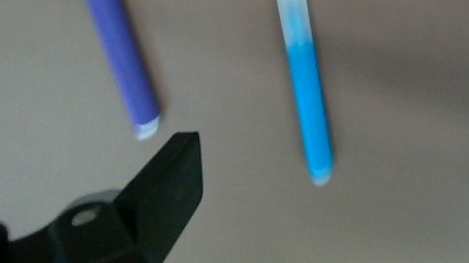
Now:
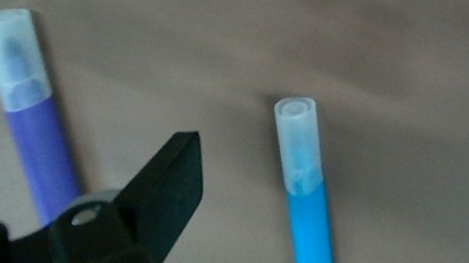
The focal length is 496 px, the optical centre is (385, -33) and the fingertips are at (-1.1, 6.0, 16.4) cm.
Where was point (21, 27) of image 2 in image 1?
out of view
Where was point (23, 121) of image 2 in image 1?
[96, 4]
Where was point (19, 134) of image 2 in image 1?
[94, 13]
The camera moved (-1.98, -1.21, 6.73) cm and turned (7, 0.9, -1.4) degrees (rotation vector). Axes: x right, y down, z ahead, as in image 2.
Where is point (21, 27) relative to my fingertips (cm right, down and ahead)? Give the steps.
Match in image 1: out of view, so can't triangulate
Depth by eye ≈ 18.0 cm
Right of the camera ≈ -13.4 cm
Down from the camera ≈ 2.2 cm
From the fingertips = (right, down, depth) - fingertips = (-13.4, 2.2, 18.0) - (-1.1, 6.0, 16.4) = (-12.3, -3.8, 1.6) cm
Is that point where the fingertips would close? no
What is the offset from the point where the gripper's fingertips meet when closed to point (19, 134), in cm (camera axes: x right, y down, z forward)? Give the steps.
Match in image 1: (94, 13)
Lens distortion: small
With the camera's turn undone = (94, 13) rotated by (-7, -0.9, 1.4) degrees = (76, 68)
Parallax in y = 68 - 134 = -66 px
Pixels from centre = 68 - (-33) = 101 px
Depth = (focal length * move down - pixels from centre * move ahead) / parallax = (496 * (-1.21) - 101 * 6.73) / (-66) = (-600.16 - 679.73) / (-66) = -1279.89 / (-66) = 19.4 cm
Right of the camera ≈ -14.5 cm
Down from the camera ≈ 6.6 cm
From the fingertips = (right, down, depth) - fingertips = (-14.5, 6.6, 19.4) - (-1.1, 6.0, 16.4) = (-13.4, 0.6, 3.0) cm
Is that point where the fingertips would close? no
